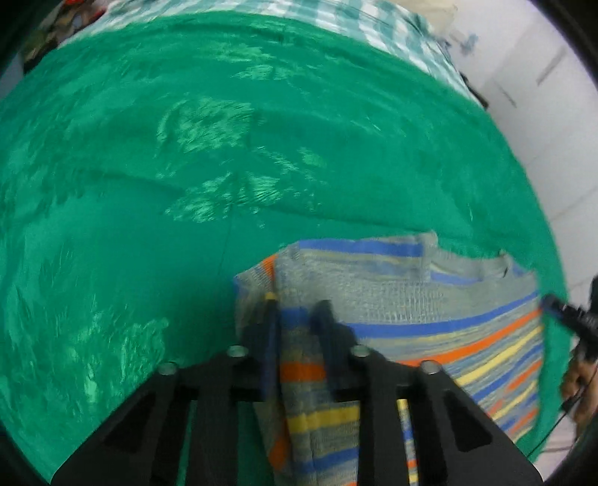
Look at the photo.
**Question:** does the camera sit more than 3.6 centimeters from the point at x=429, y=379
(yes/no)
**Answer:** Yes.

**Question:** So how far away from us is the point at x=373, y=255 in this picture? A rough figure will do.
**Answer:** 0.15 meters.

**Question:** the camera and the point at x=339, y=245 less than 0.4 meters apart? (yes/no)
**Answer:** Yes.

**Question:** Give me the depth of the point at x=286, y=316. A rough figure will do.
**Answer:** 0.12 meters.

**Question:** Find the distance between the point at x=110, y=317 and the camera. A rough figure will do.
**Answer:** 0.10 meters.

